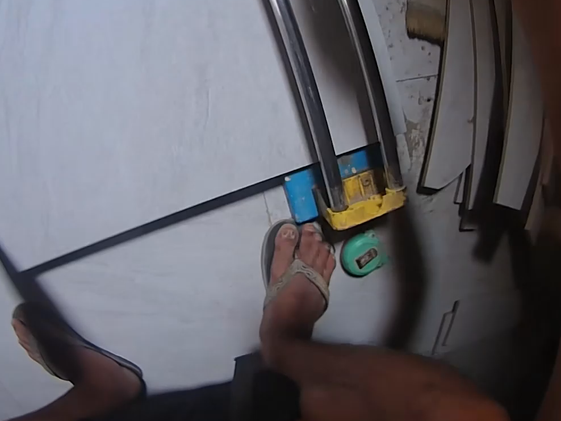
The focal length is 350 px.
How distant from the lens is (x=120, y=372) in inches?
18.42

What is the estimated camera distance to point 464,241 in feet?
1.974

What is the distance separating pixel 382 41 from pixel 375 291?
0.390 m

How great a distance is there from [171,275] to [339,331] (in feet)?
0.962

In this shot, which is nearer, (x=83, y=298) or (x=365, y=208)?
(x=365, y=208)

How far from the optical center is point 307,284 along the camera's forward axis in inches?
18.73

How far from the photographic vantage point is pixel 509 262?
642 mm

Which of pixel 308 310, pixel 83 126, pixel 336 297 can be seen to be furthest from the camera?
pixel 336 297

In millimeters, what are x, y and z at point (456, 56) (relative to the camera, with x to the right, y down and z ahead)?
(276, -235, 454)

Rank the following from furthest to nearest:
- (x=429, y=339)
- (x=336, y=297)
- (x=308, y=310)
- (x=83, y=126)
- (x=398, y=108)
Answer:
1. (x=429, y=339)
2. (x=336, y=297)
3. (x=308, y=310)
4. (x=398, y=108)
5. (x=83, y=126)

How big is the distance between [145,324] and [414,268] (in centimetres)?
46.4

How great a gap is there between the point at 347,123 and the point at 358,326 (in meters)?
0.342

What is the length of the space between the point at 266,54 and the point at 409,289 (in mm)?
463

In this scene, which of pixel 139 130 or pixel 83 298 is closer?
pixel 139 130

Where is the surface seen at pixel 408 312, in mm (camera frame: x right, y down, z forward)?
(247, 192, 616)

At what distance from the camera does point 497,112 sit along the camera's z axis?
0.505 m

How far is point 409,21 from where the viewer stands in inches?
17.16

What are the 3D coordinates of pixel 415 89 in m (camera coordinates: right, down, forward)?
(0.210, -0.184, 0.486)

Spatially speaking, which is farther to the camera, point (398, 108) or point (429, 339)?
point (429, 339)

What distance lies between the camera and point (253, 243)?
0.496 m

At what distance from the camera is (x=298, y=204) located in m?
0.464

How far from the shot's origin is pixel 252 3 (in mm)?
358

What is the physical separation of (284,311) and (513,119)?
1.459ft
